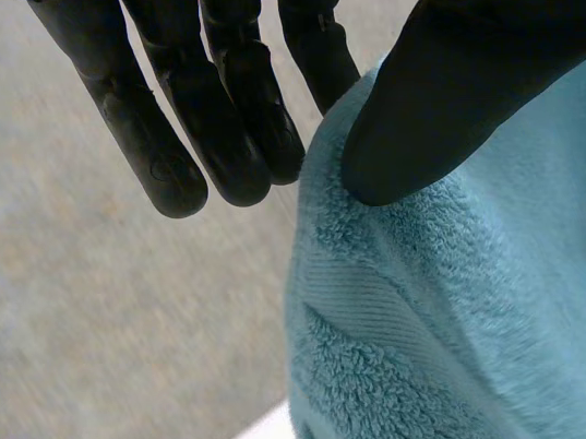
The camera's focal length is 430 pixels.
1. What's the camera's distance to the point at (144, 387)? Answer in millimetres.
Approx. 642 millimetres.
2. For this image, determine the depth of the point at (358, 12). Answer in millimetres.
Approx. 777 millimetres.
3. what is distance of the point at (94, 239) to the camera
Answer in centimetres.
Approx. 62.9 centimetres.
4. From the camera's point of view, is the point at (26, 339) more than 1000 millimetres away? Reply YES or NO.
NO.
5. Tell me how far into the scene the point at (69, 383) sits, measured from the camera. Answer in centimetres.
Approx. 61.2 centimetres.
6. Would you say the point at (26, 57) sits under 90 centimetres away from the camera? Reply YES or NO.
YES.
